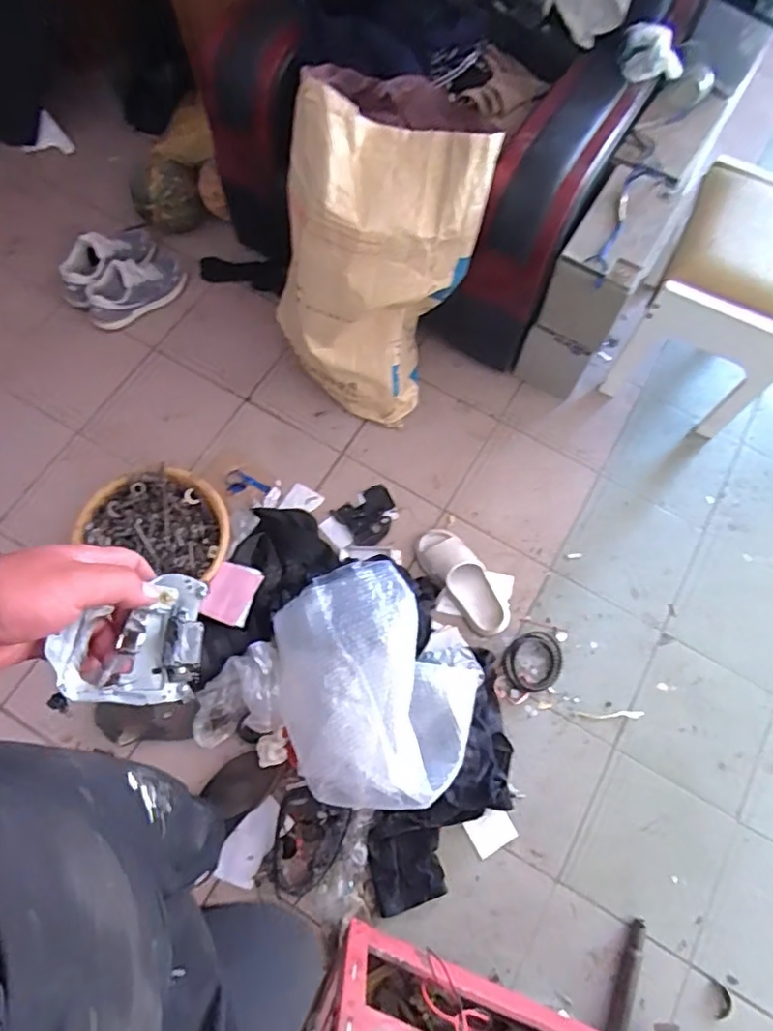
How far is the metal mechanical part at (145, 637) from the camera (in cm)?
45.2
